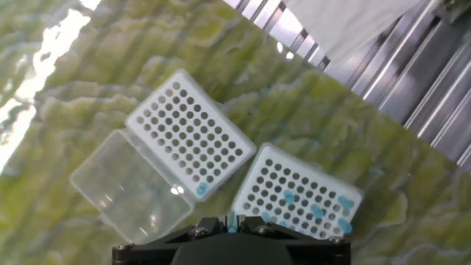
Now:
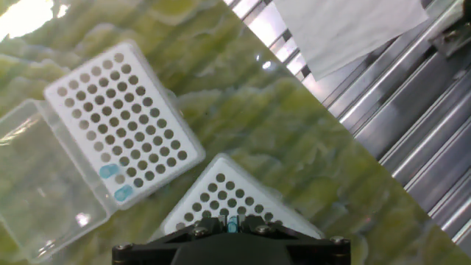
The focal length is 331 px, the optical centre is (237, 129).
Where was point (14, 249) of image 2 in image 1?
hidden
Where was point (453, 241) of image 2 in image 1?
out of view
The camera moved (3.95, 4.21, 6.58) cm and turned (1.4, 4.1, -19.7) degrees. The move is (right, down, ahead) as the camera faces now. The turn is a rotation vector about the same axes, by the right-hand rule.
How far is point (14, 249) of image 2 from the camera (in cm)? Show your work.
Same point in image 1: hidden, so can't triangulate
Estimated depth: about 33.7 cm
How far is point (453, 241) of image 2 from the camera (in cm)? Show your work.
Same point in image 1: out of view, so can't triangulate
Estimated depth: about 35.4 cm
